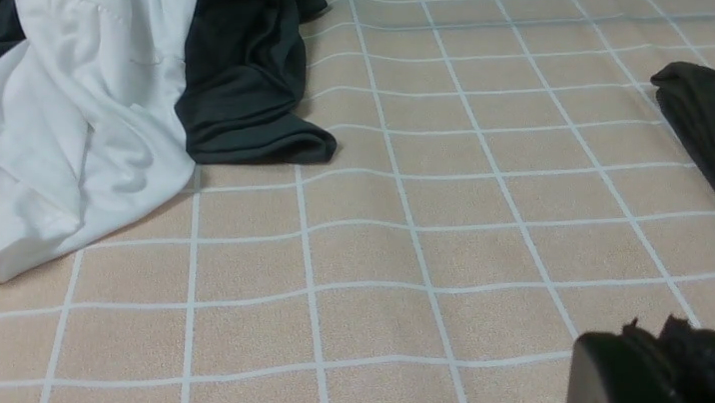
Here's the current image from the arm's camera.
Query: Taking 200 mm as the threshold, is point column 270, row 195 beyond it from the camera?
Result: yes
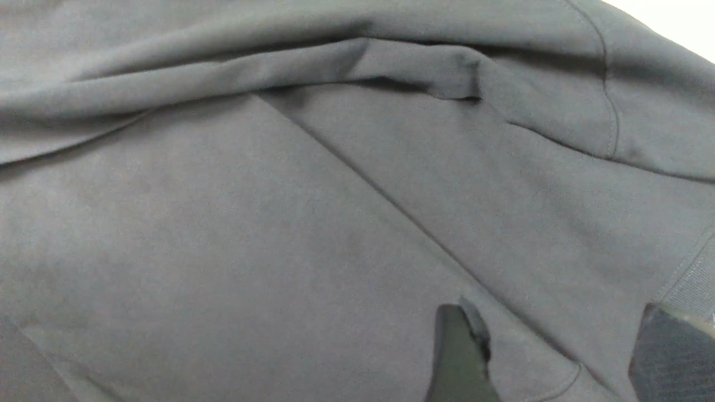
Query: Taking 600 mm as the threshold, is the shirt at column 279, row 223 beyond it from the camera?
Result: no
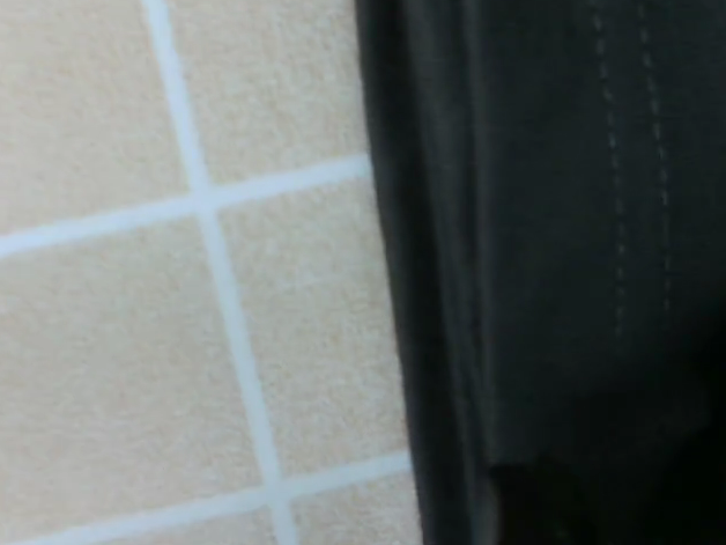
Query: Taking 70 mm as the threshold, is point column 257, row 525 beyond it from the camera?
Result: yes
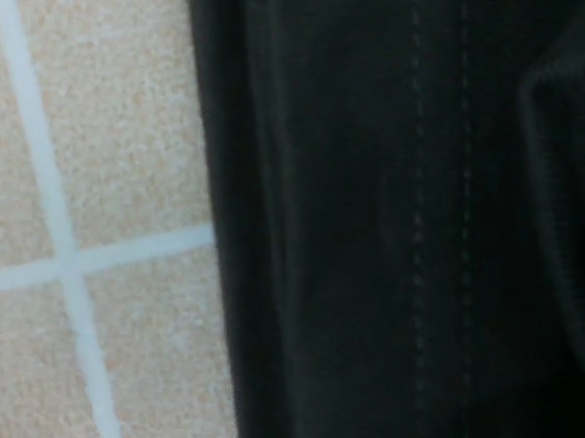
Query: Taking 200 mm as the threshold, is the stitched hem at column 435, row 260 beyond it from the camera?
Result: no
